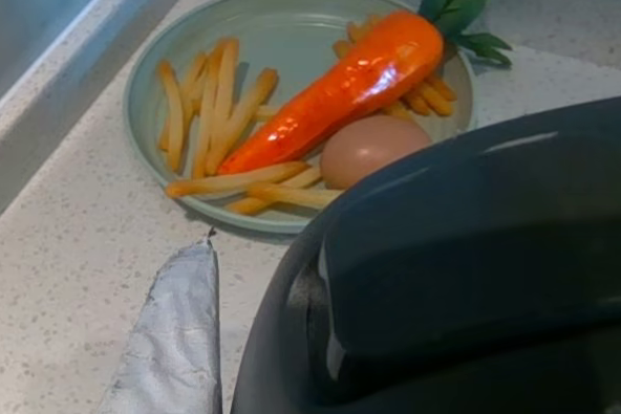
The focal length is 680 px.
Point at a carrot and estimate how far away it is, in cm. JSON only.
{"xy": [392, 59], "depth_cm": 37.4}
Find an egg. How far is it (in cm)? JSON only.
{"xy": [378, 137], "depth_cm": 35.4}
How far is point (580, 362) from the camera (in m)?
0.068
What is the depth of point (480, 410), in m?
0.069
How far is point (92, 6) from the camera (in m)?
0.428
